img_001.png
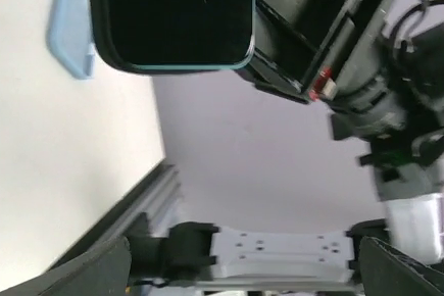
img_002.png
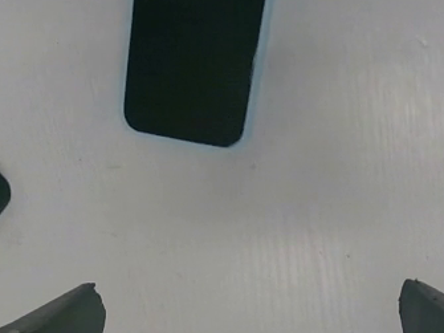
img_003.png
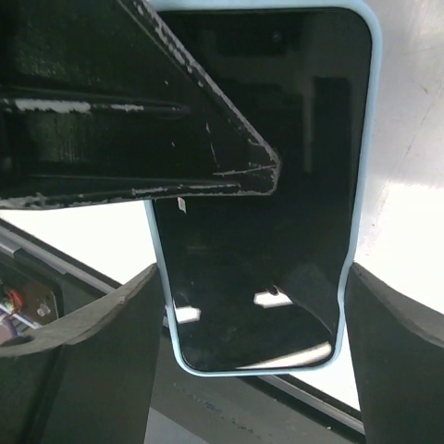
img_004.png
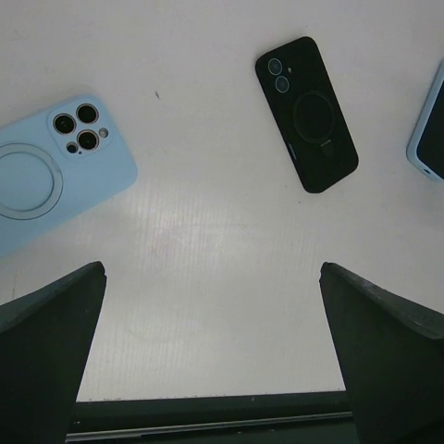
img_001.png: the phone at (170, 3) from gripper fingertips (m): 0.104
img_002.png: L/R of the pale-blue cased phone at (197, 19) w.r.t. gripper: left
